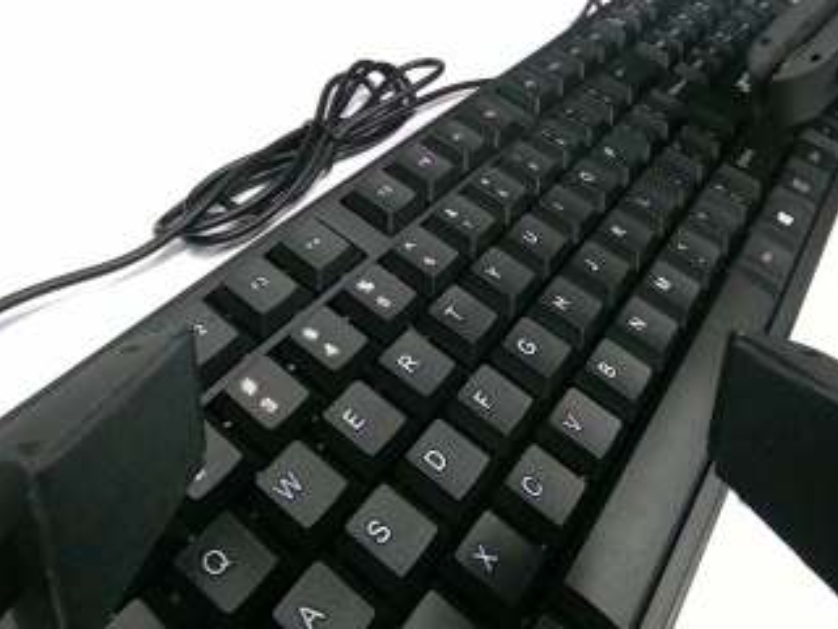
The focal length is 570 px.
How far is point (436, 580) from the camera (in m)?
0.109
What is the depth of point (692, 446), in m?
0.133
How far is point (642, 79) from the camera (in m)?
0.227
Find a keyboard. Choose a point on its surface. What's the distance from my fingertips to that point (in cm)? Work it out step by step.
Where the fingertips would meet: pixel (454, 352), depth ≈ 11.4 cm
Keyboard: pixel (462, 334), depth ≈ 13.9 cm
Forward = object depth - fingertip depth = 13.9 - 11.4 = 2.5 cm
Right of the fingertips ≈ 0.4 cm
Down from the fingertips ≈ -0.3 cm
Straight-line distance = √(forward² + right² + down²) = √(2.5² + 0.4² + (-0.3)²) = 2.5 cm
